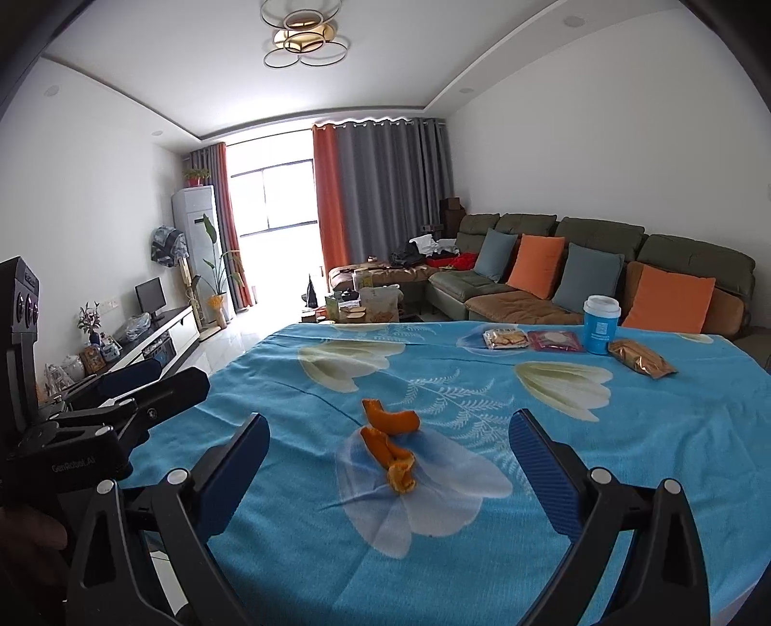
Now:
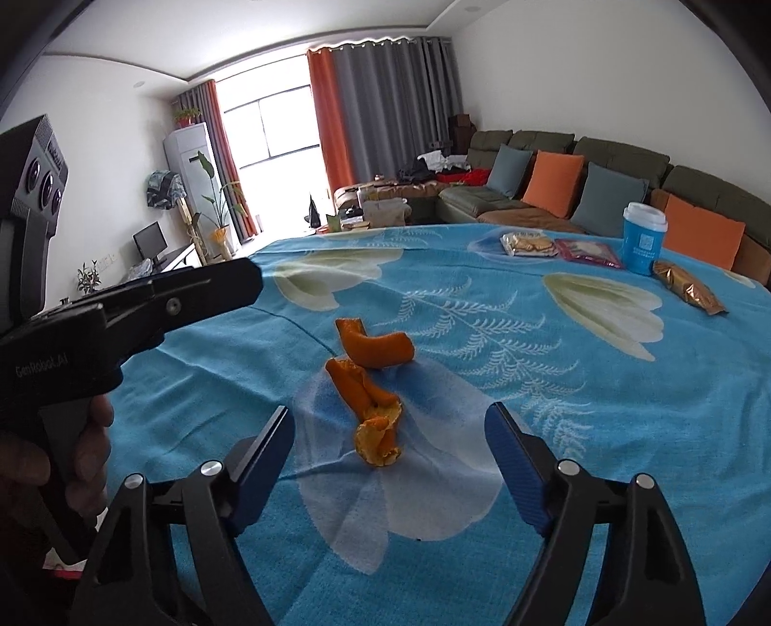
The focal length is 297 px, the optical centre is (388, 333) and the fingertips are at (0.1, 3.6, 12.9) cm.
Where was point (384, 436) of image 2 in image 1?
[405, 474]
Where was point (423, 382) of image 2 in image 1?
[425, 444]
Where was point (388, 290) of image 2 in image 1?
[396, 379]
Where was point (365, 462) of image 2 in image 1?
[393, 490]
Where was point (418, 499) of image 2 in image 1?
[428, 512]
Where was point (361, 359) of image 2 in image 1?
[382, 428]
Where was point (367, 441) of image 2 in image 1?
[395, 476]
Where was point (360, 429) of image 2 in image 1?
[390, 469]
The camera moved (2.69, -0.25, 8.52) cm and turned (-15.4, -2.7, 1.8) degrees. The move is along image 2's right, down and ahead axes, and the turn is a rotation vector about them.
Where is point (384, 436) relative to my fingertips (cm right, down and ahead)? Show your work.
In image 1: (405, 474)
Lens distortion: too large to triangulate
Depth by eye ≈ 13.8 cm
Right of the camera ≈ -0.2 cm
Down from the camera ≈ 5.0 cm
Offset = (right, down, depth) - fingertips = (-0.2, 5.0, 13.8) - (0.1, 3.6, 12.9) = (-0.3, 1.4, 0.9) cm
Would the fingertips close on that exact spot? maybe
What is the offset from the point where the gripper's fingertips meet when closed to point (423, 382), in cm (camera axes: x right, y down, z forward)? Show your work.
In image 1: (425, 444)
Lens distortion: too large to triangulate
Depth by eye ≈ 18.0 cm
Right of the camera = (x - centre x) · depth / focal length = (423 - 388) · 18.0 / 297 = 2.1 cm
Down from the camera = (y - centre y) · depth / focal length = (382 - 333) · 18.0 / 297 = 3.0 cm
Offset = (right, down, depth) - fingertips = (2.1, 3.0, 18.0) - (0.1, 3.6, 12.9) = (2.0, -0.6, 5.1) cm
Would the fingertips close on that exact spot? no
